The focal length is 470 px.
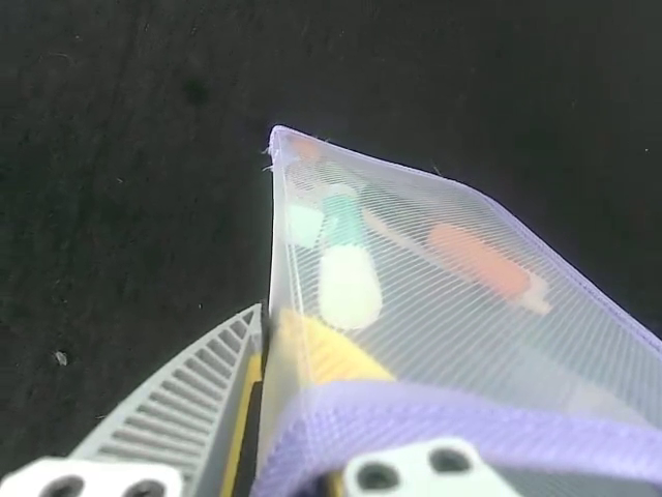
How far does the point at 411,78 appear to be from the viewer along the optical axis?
0.268 metres

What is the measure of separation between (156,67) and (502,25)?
0.196 metres

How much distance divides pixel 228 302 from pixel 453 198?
138mm

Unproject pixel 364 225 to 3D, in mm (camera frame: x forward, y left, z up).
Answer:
(236, -22, 9)

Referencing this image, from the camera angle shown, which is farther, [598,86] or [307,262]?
[598,86]

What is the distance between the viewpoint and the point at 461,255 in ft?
0.804

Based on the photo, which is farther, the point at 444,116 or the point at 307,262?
the point at 444,116

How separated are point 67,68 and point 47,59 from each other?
0.035 feet

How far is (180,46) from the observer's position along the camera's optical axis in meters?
0.246

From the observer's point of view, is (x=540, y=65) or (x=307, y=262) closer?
(x=307, y=262)

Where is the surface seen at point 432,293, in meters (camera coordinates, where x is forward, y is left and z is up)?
(0.220, -0.053, -0.024)

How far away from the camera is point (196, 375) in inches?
4.12

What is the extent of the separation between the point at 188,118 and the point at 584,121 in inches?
9.21

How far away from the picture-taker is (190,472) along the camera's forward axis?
80 millimetres

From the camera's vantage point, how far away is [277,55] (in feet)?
0.837

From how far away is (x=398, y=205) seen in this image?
25.1 centimetres

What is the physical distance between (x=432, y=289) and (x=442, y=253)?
0.028m

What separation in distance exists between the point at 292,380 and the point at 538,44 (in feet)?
0.867

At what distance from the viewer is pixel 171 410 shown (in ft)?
0.309

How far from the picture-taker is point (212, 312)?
0.839 ft

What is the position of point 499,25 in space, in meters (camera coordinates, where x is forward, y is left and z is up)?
(0.274, -0.104, 0.126)
